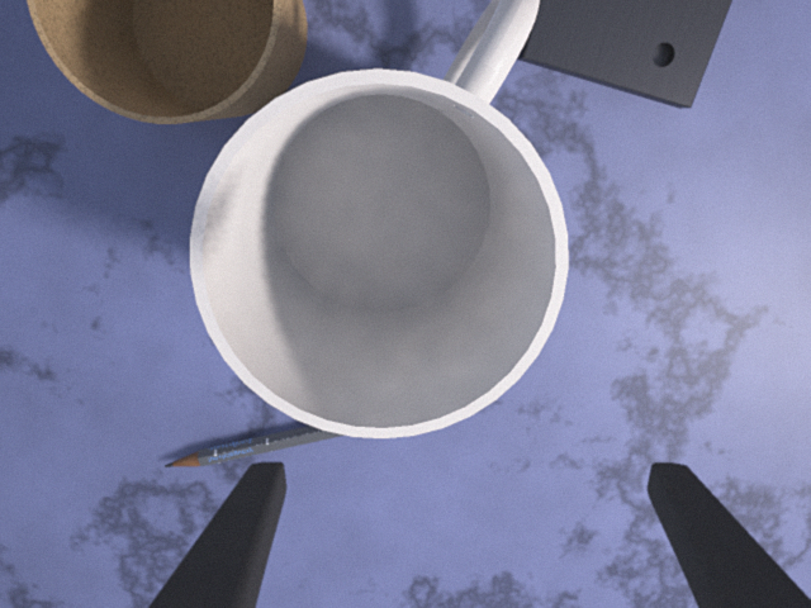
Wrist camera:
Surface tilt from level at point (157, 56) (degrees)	0
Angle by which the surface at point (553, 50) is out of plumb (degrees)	90
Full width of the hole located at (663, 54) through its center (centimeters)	0.8
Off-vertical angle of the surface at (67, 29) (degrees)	1
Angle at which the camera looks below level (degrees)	73
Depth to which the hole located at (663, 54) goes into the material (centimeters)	0.5
